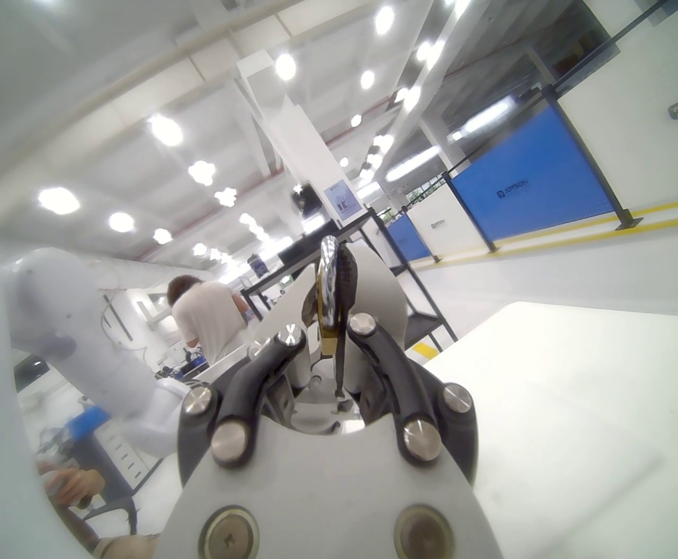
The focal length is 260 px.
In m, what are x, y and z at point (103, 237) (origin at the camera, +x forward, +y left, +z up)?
(4.339, 4.185, 0.490)

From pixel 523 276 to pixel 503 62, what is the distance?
19.031ft

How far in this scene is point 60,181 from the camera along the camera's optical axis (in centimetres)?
296.3

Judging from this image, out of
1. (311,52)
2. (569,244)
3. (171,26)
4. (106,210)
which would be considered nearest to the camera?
(569,244)

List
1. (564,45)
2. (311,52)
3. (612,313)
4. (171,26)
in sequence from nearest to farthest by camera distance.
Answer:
(612,313), (171,26), (311,52), (564,45)

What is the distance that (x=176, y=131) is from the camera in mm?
3279

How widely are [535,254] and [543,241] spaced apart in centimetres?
19.5

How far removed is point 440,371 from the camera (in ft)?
1.879

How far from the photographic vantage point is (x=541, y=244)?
233.2 centimetres

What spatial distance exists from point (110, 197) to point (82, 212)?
45.8cm

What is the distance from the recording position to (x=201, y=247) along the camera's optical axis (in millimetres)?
6351

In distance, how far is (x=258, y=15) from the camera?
2.629 m

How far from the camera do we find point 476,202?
289.4 cm

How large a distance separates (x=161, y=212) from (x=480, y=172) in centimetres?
522.1

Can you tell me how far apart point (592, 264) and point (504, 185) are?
114.6cm

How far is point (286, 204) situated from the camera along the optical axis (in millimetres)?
6133

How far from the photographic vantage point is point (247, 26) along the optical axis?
104.79 inches

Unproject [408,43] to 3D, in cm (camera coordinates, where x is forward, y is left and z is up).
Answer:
(396.4, -113.6, 359.3)

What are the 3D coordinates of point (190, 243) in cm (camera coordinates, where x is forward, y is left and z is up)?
(602.6, 351.2, 52.5)

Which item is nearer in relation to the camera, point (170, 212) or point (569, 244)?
point (569, 244)

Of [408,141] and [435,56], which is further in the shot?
[408,141]

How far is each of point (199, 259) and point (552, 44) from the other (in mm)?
9160
